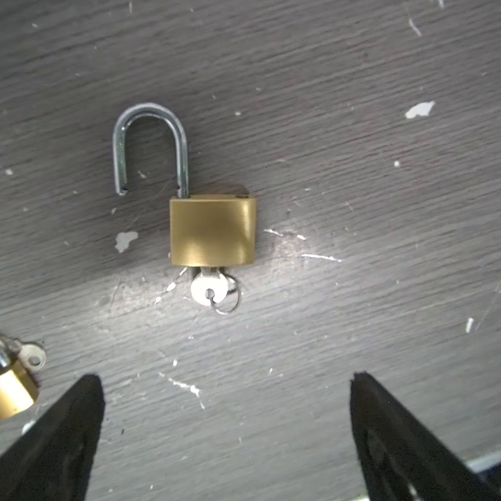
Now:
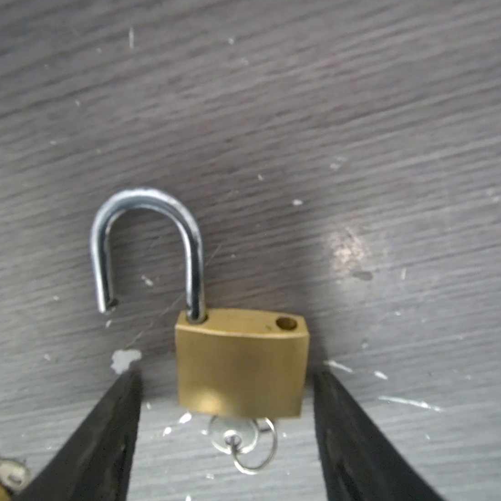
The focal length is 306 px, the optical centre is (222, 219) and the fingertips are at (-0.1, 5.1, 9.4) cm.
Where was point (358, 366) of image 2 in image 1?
[286, 231]
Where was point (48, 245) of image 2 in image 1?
[71, 150]
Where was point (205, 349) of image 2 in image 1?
[191, 214]
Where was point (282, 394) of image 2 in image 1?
[243, 244]
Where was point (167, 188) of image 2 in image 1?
[159, 103]
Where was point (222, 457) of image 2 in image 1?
[199, 318]
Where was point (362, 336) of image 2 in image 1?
[286, 208]
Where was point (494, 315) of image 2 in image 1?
[363, 186]
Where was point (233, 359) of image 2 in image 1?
[209, 220]
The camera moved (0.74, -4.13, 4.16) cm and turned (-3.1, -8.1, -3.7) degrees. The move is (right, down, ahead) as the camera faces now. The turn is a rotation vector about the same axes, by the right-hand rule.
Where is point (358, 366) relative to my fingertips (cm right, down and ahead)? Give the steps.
Same point in image 1: (286, 231)
Lens distortion: small
Without the rotation = (286, 231) rotated by (3.1, 8.1, 3.7) degrees = (332, 220)
Parallax in y = 220 - 366 = -146 px
Pixels from centre = 220 - 219 = 1 px
Depth = (focal length * move down - pixels from centre * move ahead) / parallax = (306 * (-4.13) - 1 * 4.16) / (-146) = (-1263.78 - 4.16) / (-146) = -1267.94 / (-146) = 8.7 cm
Right of the camera: about 3.8 cm
Down from the camera: about 3.9 cm
From the fingertips = (right, down, depth) - fingertips = (3.8, 3.9, 8.7) - (-0.1, 5.1, 9.4) = (3.9, -1.2, -0.7) cm
Would closing now pinch that exact spot? maybe
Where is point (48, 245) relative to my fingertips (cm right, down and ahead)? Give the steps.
Same point in image 1: (71, 150)
Lens distortion: small
Without the rotation = (71, 150) rotated by (3.1, 8.1, 3.7) degrees = (125, 129)
Parallax in y = 129 - 245 = -116 px
Pixels from centre = 129 - 219 = -90 px
Depth = (focal length * move down - pixels from centre * move ahead) / parallax = (306 * (-4.13) - (-90) * 4.16) / (-116) = (-1263.78 - (-374.4)) / (-116) = -889.38 / (-116) = 7.7 cm
Right of the camera = (x - centre x) * depth / focal length = (48 - 222) * 7.7 / 306 = -4.4 cm
Down from the camera = (y - centre y) * depth / focal length = (245 - 219) * 7.7 / 306 = 0.7 cm
From the fingertips = (right, down, depth) - fingertips = (-4.4, 0.7, 7.7) - (-0.1, 5.1, 9.4) = (-4.3, -4.4, -1.7) cm
Would closing now pinch that exact spot? no
